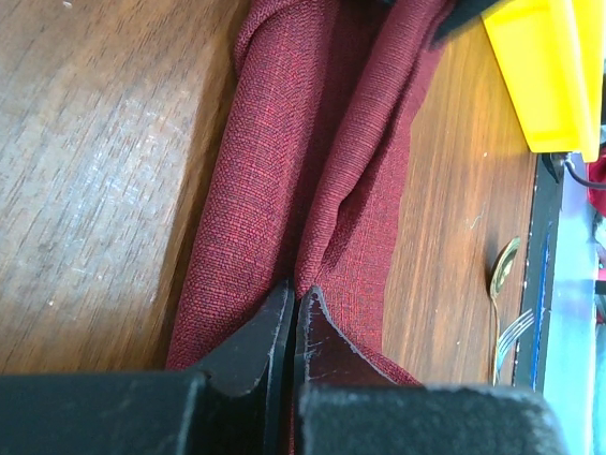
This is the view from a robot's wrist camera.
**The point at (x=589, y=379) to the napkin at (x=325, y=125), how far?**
~90.2cm.

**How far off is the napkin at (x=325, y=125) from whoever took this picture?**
~15.7cm.

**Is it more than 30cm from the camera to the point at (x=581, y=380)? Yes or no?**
Yes.

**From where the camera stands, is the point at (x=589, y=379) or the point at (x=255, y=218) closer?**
The point at (x=255, y=218).

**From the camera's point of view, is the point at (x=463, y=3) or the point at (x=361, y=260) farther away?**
The point at (x=361, y=260).

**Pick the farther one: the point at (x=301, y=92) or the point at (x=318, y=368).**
The point at (x=301, y=92).

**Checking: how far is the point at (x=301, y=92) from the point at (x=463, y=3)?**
~6.2cm.

